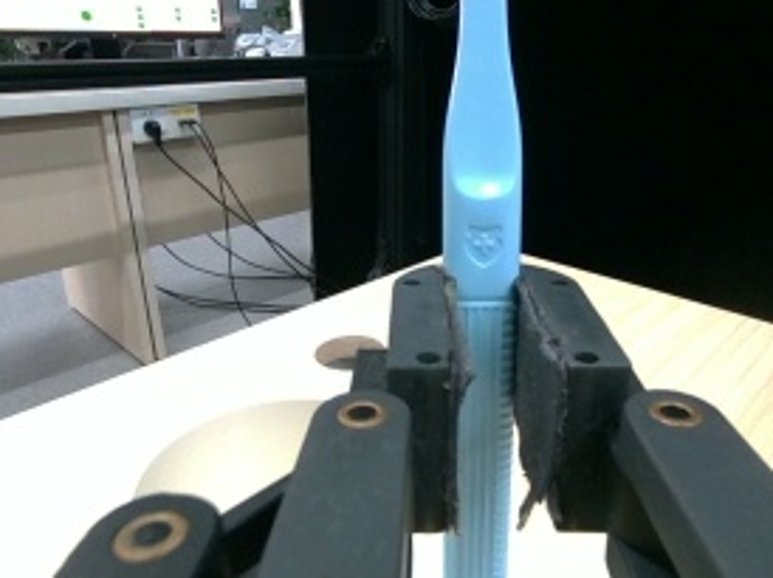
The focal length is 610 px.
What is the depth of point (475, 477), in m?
0.106
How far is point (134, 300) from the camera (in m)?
1.609
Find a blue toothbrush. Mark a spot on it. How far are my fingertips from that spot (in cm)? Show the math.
Where the fingertips would meet: at (484, 314), depth ≈ 11.4 cm
Blue toothbrush: at (483, 142), depth ≈ 9.5 cm
Forward = object depth - fingertip depth = 9.5 - 11.4 = -1.9 cm
Right of the fingertips ≈ -0.2 cm
Down from the fingertips ≈ -2.8 cm
Straight-line distance = √(forward² + right² + down²) = √((-1.9)² + (-0.2)² + (-2.8)²) = 3.4 cm
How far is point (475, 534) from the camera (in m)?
0.108
